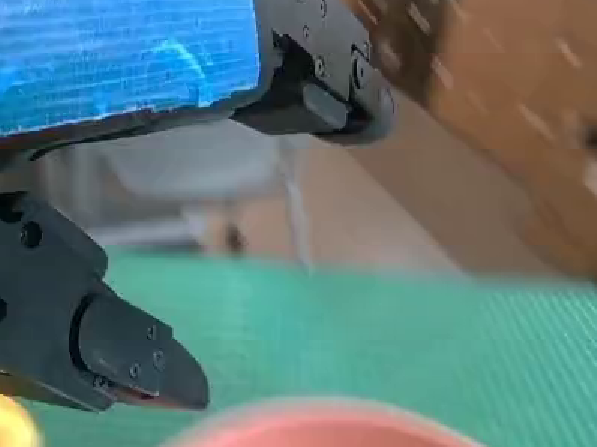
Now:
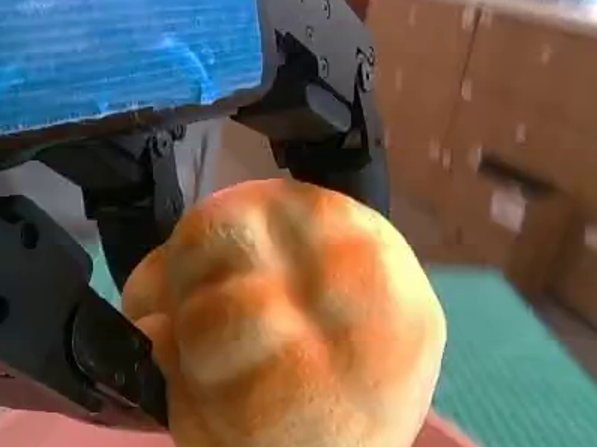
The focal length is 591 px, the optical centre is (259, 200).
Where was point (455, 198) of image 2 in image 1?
[550, 170]
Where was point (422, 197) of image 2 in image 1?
[514, 166]
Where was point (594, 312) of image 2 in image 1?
out of view
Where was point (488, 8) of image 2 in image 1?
out of view
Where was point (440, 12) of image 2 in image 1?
out of view
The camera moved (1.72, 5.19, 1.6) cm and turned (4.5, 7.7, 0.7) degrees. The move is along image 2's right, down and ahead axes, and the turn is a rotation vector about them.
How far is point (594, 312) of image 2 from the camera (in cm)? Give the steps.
Same point in image 1: out of view, so can't triangulate
Depth by eye ≈ 172.4 cm
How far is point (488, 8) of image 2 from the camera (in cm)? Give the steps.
Same point in image 1: out of view, so can't triangulate
Depth by eye ≈ 202.9 cm
